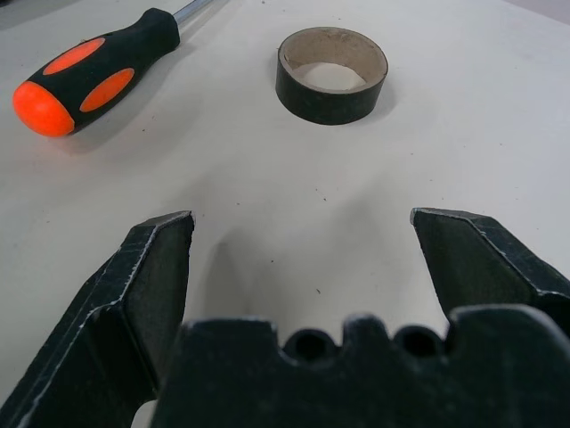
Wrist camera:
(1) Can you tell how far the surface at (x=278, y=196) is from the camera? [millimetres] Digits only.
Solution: 135
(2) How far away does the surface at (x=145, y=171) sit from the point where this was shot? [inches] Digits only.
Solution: 5.3
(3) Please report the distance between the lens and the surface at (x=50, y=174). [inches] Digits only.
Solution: 5.1
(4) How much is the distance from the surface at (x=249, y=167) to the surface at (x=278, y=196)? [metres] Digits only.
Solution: 0.018
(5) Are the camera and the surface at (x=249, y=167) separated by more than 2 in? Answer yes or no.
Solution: yes
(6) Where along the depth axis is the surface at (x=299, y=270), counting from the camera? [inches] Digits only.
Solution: 4.7
